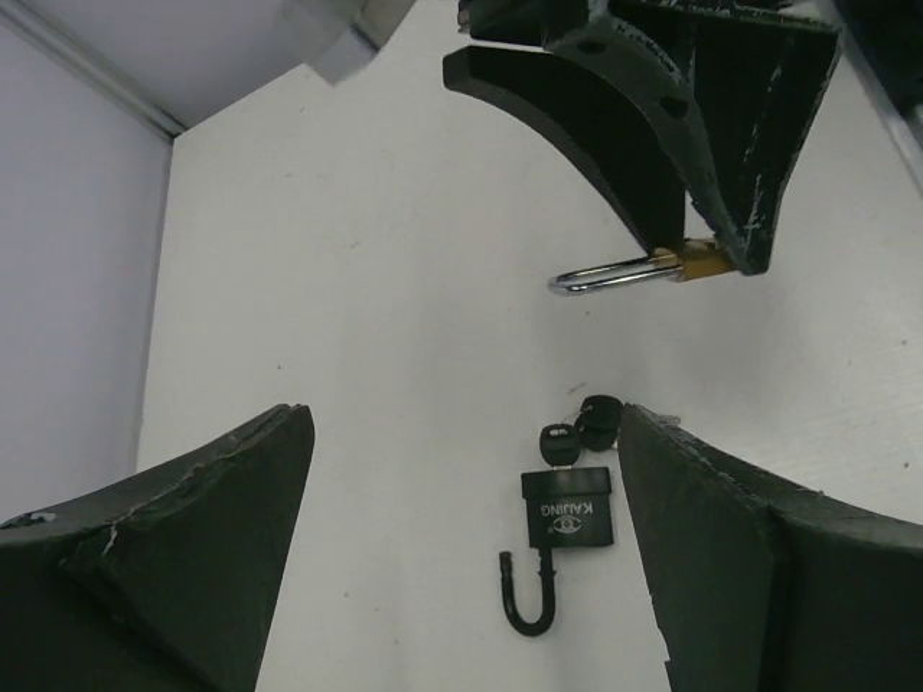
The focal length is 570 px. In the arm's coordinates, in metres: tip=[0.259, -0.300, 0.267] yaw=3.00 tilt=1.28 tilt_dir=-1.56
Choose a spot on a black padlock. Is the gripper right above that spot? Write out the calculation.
Black padlock: at (568, 512)
Going straight down, the gripper lands at: (648, 507)
Offset right in the picture ≈ -0.043 m
Offset up in the picture ≈ -0.004 m
Picture right, in the arm's axes = (cos(yaw), sin(yaw)) = (cos(3.00), sin(3.00)) = (-0.990, 0.141)
Picture up, in the arm's axes = (-sin(yaw), cos(yaw)) = (-0.141, -0.990)
Move = offset right × picture right + offset up × picture up = -0.043 × (-0.990, 0.141) + (-0.004) × (-0.141, -0.990) = (0.043, -0.002) m
New position = tip + move = (0.259, -0.300) + (0.043, -0.002) = (0.302, -0.302) m
Length of the move = √(0.043² + (-0.002)²) = 0.043 m
Lined up (within 0.02 m)? 0.043 ≥ 0.02, so no
